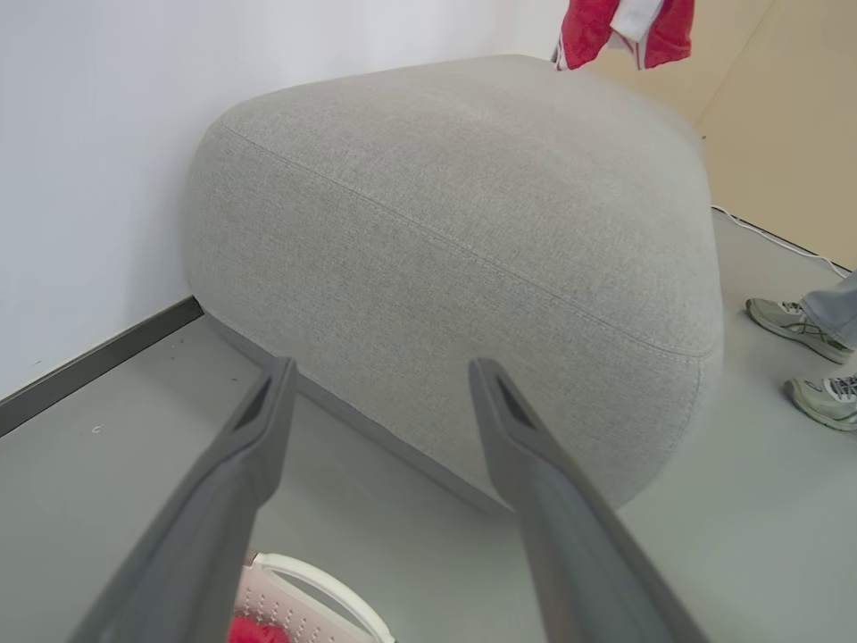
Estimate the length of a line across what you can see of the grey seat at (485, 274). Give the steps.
Actual span ≈ 52.9 cm
Edge pixels: (185, 253), (719, 291)
Span in pixels = √((719 - 185)² + (291 - 253)²) = 535 px
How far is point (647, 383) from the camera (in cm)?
32.0
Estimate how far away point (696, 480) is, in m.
0.674
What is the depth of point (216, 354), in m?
0.623
